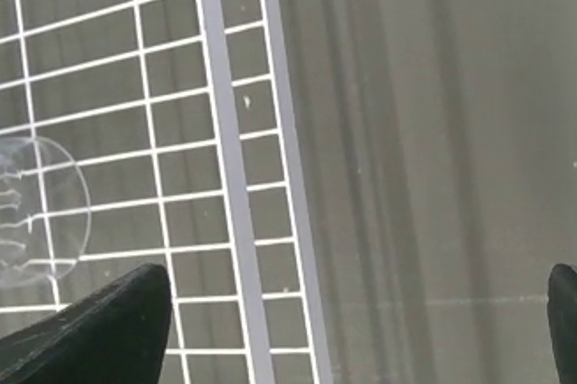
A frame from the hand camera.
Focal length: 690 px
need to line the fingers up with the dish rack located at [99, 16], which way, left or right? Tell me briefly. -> Left, that's it.
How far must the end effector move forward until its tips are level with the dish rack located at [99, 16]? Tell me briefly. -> Estimated 10.7 inches.
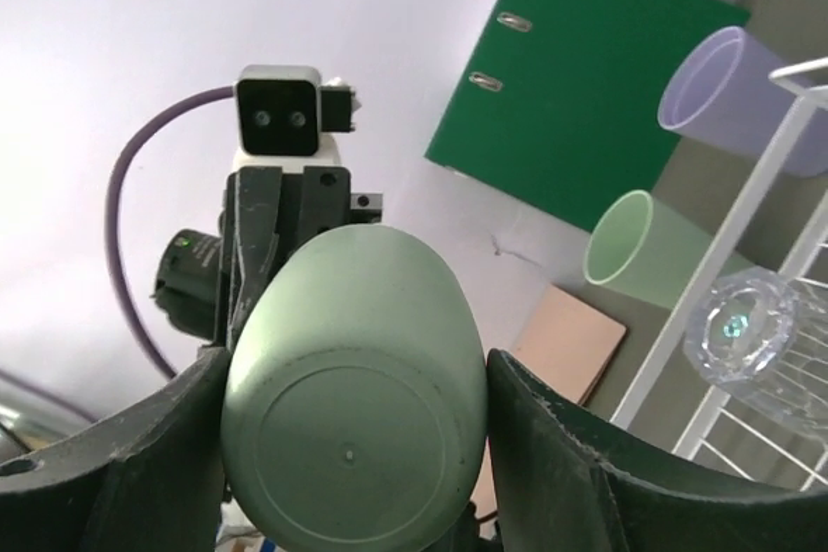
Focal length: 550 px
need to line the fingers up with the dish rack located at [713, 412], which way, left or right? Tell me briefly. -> Right, that's it.
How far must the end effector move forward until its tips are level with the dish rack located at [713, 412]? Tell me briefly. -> Estimated 4.0 inches.
